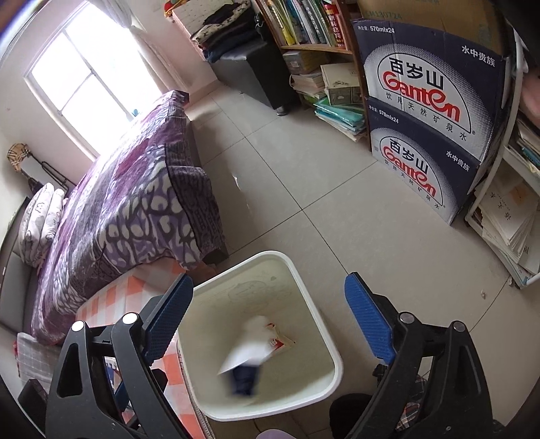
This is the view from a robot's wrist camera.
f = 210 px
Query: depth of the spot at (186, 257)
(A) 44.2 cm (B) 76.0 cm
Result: (A)
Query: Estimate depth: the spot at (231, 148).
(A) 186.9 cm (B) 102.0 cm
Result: (B)
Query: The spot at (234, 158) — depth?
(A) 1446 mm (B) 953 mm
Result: (B)
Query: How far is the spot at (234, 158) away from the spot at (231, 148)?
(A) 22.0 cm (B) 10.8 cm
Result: (B)
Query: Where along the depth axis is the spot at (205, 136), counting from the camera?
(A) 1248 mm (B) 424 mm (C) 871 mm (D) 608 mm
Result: (A)
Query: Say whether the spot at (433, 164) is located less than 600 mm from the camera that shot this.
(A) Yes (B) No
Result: (A)
